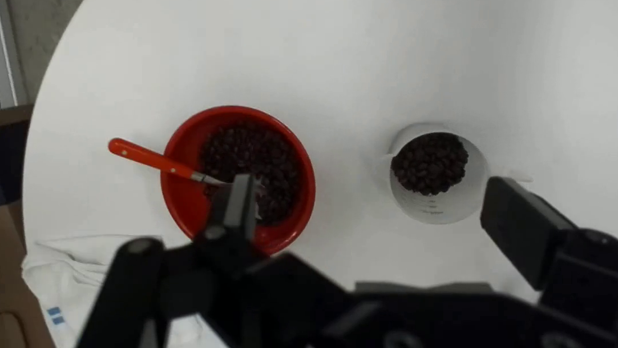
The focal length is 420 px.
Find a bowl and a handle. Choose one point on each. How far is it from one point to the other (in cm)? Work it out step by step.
Bowl: pixel (188, 203), depth ≈ 48.7 cm
Handle: pixel (121, 147), depth ≈ 43.0 cm
Gap across the image ≈ 8.5 cm
Depth gap = 48.7 − 43.0 = 5.7 cm
Distance = √(gap across the image² + depth gap²) = √(8.5² + 5.7²) = 10.2 cm
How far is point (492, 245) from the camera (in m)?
0.452
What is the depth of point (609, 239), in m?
0.116
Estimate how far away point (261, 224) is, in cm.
48.1
